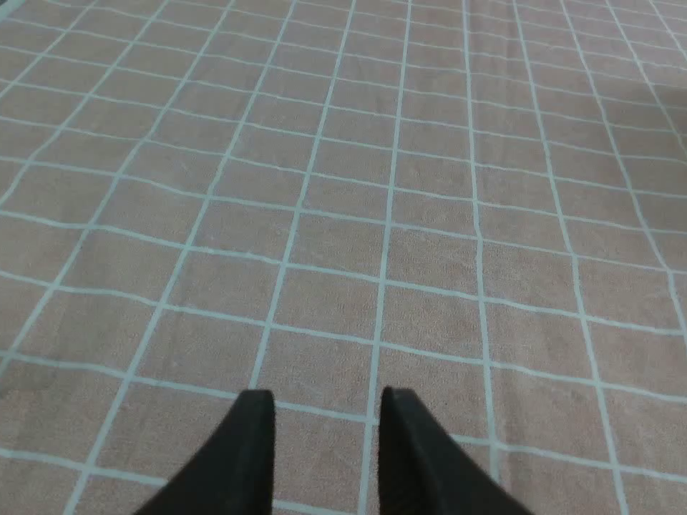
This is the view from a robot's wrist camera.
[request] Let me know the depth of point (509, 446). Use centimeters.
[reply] I'd estimate 25.9 cm.
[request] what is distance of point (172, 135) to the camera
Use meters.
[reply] About 0.385 m from the camera.
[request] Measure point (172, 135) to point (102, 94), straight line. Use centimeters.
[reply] Approximately 6.4 cm.
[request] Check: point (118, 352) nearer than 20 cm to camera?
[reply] no
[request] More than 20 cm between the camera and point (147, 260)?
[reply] yes
